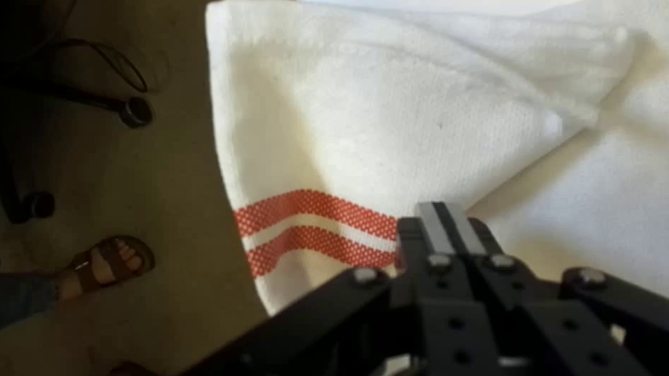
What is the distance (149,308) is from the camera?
1404 millimetres

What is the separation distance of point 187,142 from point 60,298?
495 mm

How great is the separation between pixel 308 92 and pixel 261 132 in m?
0.022

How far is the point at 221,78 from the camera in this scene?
0.183 meters

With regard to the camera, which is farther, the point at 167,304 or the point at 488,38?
the point at 167,304

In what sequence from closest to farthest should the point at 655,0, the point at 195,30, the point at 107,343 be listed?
the point at 655,0, the point at 195,30, the point at 107,343

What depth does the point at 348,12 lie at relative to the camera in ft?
0.589

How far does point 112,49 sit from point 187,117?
27.4 cm

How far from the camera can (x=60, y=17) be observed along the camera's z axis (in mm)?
1358

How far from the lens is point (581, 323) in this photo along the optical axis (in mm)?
99

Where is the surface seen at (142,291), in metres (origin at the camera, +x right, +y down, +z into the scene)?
(-0.515, 0.277, 1.407)

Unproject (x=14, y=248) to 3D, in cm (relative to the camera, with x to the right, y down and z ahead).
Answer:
(-96.1, 18.1, 158.1)

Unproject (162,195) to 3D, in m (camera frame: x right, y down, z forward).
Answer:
(-0.437, 0.019, 1.330)

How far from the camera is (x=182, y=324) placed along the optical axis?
4.491 ft

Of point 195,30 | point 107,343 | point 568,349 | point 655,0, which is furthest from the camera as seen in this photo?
point 107,343

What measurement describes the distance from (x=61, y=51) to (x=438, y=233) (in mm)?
1487

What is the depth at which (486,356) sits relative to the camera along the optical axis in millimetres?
90

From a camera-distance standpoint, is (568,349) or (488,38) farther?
(488,38)

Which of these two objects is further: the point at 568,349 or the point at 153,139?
the point at 153,139

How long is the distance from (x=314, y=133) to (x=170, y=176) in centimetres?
118.6

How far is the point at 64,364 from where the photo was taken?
1.577 meters

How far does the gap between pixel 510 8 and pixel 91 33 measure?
1.377 meters

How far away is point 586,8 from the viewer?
17.0cm
